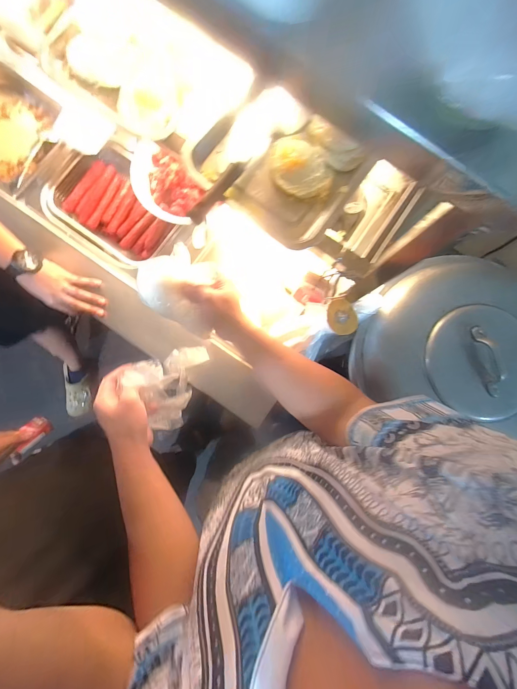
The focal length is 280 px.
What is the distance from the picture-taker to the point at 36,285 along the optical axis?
563 millimetres

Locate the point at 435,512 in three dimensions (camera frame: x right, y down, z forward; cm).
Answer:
(12.8, 12.2, 20.2)

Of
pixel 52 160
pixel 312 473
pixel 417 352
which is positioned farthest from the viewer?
pixel 52 160

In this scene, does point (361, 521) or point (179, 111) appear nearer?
point (361, 521)

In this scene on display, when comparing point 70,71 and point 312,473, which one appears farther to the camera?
point 70,71

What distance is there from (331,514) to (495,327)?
432 millimetres

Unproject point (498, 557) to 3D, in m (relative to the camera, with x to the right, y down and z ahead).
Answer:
(0.148, 0.131, 0.172)

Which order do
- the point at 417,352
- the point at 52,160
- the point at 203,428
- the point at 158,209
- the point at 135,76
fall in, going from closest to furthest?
the point at 135,76 < the point at 417,352 < the point at 158,209 < the point at 52,160 < the point at 203,428

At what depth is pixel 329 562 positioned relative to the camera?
21.7cm

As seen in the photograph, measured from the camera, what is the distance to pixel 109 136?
622 mm

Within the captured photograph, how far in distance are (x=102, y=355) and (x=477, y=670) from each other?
4.951 ft

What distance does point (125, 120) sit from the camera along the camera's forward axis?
37.4cm

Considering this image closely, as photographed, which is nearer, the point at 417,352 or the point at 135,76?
the point at 135,76

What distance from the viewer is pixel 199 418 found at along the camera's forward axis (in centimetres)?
134.9

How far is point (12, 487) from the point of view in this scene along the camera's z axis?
40.0 cm

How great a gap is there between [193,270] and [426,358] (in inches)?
16.84

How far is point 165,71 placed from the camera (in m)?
0.364

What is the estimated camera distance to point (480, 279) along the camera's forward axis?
0.664 metres

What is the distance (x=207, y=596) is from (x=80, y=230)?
2.328 ft

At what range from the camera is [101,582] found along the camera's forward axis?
349mm

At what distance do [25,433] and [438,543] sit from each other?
2.682ft

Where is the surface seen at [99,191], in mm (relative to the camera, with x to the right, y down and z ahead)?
(-376, -363, 660)

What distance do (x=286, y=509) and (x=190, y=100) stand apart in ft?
1.701
